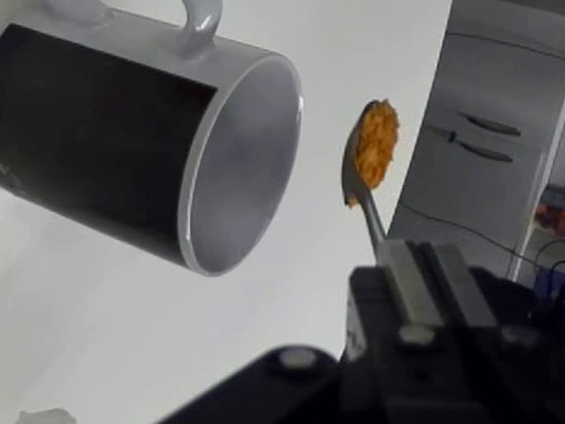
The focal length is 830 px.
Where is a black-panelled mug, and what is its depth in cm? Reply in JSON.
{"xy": [90, 135], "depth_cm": 28.6}
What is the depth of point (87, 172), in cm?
29.0
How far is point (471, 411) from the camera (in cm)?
10.0
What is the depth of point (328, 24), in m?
0.604
